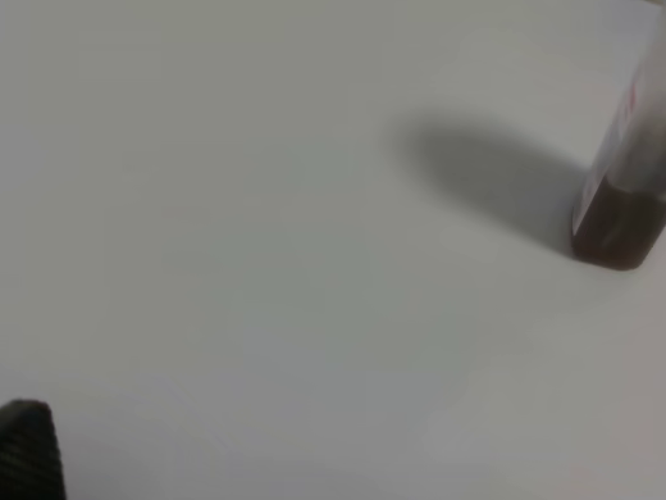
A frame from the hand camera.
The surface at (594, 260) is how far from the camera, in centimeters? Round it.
39cm.
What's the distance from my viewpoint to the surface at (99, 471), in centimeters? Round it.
31cm.
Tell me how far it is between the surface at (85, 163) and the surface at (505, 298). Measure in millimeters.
231mm.
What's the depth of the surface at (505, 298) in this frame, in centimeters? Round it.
38cm.
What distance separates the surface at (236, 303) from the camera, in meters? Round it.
0.37m.
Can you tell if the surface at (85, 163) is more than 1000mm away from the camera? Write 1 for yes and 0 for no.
0
